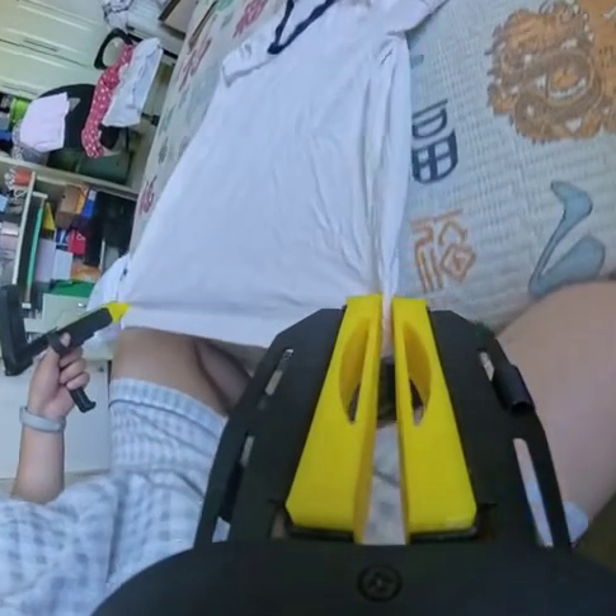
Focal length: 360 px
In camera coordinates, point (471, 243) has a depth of 258 millimeters.
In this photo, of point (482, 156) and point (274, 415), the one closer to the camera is point (274, 415).
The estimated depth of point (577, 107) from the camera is 194 millimeters.
